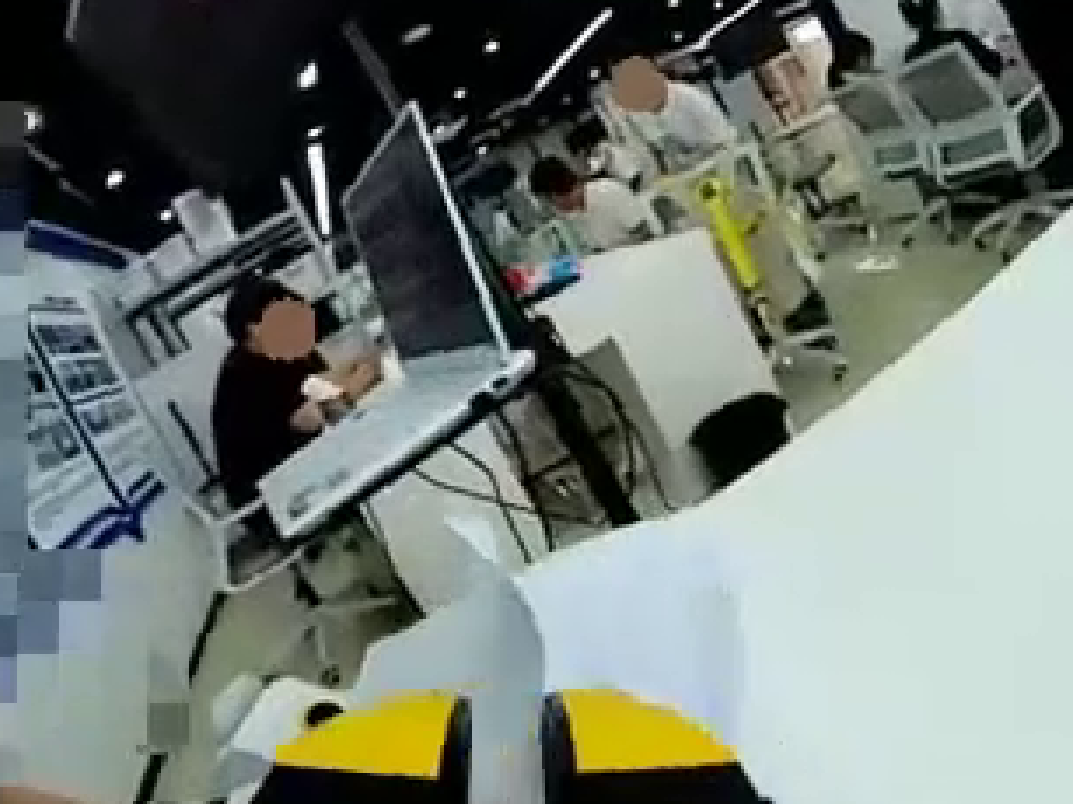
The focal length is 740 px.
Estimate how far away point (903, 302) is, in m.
2.680
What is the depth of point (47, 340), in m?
3.211
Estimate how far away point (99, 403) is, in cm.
349.9
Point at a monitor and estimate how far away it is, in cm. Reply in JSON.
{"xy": [403, 211], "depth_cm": 72.8}
